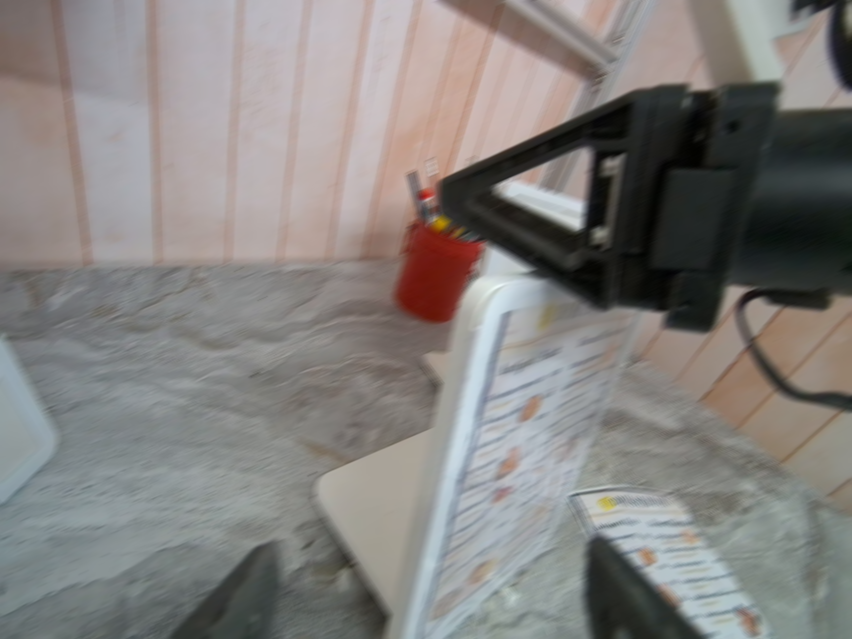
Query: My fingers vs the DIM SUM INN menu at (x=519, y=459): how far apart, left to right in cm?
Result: 4.5cm right
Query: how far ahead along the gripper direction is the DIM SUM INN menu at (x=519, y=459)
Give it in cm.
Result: 9.3cm
